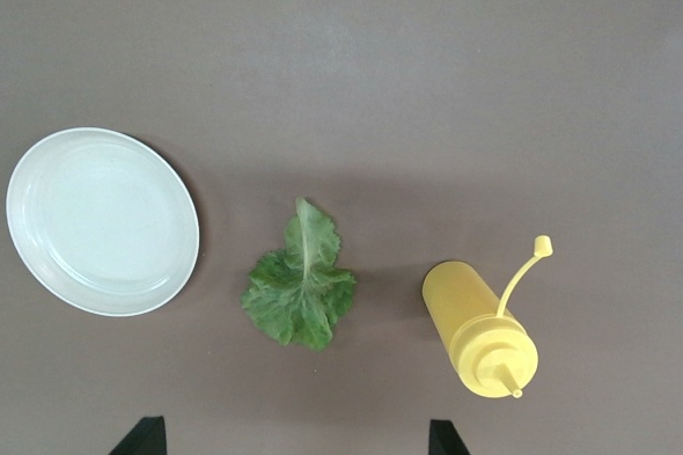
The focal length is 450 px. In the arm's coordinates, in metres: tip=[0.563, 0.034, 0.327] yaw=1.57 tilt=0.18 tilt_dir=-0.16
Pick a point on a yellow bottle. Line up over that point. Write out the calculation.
Yellow bottle: pixel (492, 352)
Where the gripper would land: (326, 235)
Gap right in the picture ~ 0.126 m
Gap up in the picture ~ -0.054 m
Picture right, in the arm's axes = (cos(yaw), sin(yaw)) = (cos(1.57), sin(1.57)) = (0.001, 1.000)
Picture up, in the arm's axes = (-sin(yaw), cos(yaw)) = (-1.000, 0.001)
Move = gap right * picture right + gap up * picture up = 0.126 * (0.001, 1.000) + (-0.054) * (-1.000, 0.001) = (0.054, 0.126) m
New position = tip + move = (0.563, 0.034) + (0.054, 0.126) = (0.617, 0.160) m
Distance to move = sqrt(0.054**2 + 0.126**2) = 0.137 m
Lined up before the move (within 0.02 m)? 0.137 >= 0.02, so no
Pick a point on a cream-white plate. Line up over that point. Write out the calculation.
Cream-white plate: pixel (103, 219)
Where the gripper would land: (326, 235)
Gap right in the picture ~ -0.237 m
Gap up in the picture ~ 0.019 m
Picture right, in the arm's axes = (cos(yaw), sin(yaw)) = (cos(1.57), sin(1.57)) = (0.001, 1.000)
Picture up, in the arm's axes = (-sin(yaw), cos(yaw)) = (-1.000, 0.001)
Move = gap right * picture right + gap up * picture up = -0.237 * (0.001, 1.000) + 0.019 * (-1.000, 0.001) = (-0.019, -0.237) m
New position = tip + move = (0.563, 0.034) + (-0.019, -0.237) = (0.544, -0.203) m
Distance to move = sqrt((-0.019)**2 + (-0.237)**2) = 0.238 m
Lined up before the move (within 0.02 m)? 0.238 >= 0.02, so no
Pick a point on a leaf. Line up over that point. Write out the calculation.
Leaf: pixel (296, 298)
Where the gripper would land: (326, 235)
Gap right in the picture ~ -0.033 m
Gap up in the picture ~ -0.067 m
Picture right, in the arm's axes = (cos(yaw), sin(yaw)) = (cos(1.57), sin(1.57)) = (0.001, 1.000)
Picture up, in the arm's axes = (-sin(yaw), cos(yaw)) = (-1.000, 0.001)
Move = gap right * picture right + gap up * picture up = -0.033 * (0.001, 1.000) + (-0.067) * (-1.000, 0.001) = (0.067, -0.033) m
New position = tip + move = (0.563, 0.034) + (0.067, -0.033) = (0.630, 0.001) m
Distance to move = sqrt(0.067**2 + (-0.033)**2) = 0.075 m
Lined up before the move (within 0.02 m)? 0.075 >= 0.02, so no
